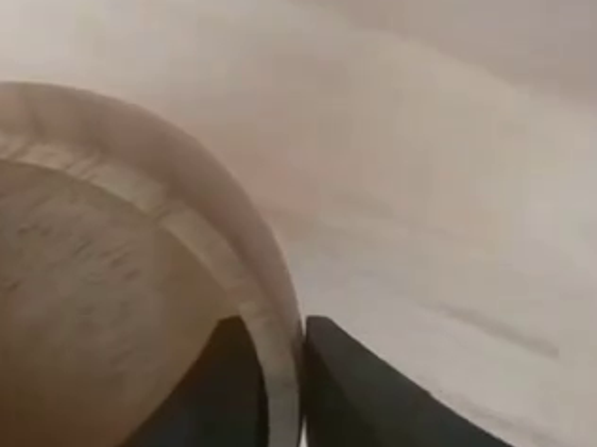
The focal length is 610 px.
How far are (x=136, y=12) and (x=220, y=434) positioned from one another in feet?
0.493

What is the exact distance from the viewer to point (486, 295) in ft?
0.638

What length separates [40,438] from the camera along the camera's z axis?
129 millimetres

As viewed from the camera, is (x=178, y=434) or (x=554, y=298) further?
(x=554, y=298)

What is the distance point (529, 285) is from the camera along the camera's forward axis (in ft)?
0.633

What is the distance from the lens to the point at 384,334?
0.657 ft

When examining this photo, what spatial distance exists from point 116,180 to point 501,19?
0.420 ft

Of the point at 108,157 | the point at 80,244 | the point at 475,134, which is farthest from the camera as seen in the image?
the point at 475,134

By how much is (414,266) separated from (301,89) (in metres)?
0.064

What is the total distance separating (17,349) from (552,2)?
0.526ft

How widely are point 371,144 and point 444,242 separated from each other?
37mm

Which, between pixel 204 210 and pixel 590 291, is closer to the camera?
pixel 204 210

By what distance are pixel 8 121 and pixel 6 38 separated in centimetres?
12.2

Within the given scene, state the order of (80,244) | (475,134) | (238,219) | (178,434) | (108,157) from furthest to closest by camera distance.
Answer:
1. (475,134)
2. (80,244)
3. (238,219)
4. (108,157)
5. (178,434)

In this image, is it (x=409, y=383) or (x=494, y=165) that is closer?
(x=409, y=383)

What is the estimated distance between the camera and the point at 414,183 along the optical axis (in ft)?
0.615

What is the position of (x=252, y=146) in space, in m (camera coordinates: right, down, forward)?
(-0.014, -0.023, 0.188)

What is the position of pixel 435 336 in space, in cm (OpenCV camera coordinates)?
(4.2, 3.6, 19.9)

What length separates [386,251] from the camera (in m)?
0.193

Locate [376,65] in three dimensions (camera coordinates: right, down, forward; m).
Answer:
(0.022, -0.045, 0.180)

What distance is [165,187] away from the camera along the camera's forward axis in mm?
92

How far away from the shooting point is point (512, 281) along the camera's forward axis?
193mm

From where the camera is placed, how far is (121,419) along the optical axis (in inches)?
5.16
